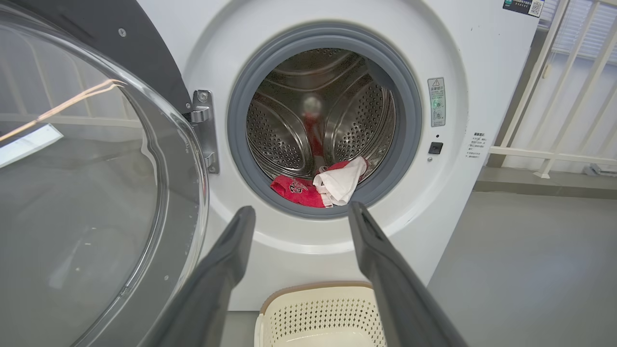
Input: What is the distance between the spot at pixel (279, 20) and the spot at pixel (152, 165), measured point to point (m)? Return JSON.
Output: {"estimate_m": 0.238}
Input: What depth does the camera see the spot at pixel (244, 61) at (m)? Return JSON.
Output: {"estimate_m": 0.329}
Input: Give the depth of the spot at pixel (279, 20) relative to the camera. Answer in m. Return JSON.
Output: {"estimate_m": 0.309}
Input: whether the spot at pixel (368, 164) is farther from the viewer than the spot at pixel (172, 250)
Return JSON.
Output: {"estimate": true}
Input: Is it more than 0.59 m from the camera to the spot at pixel (456, 112)? Return JSON.
Output: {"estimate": false}
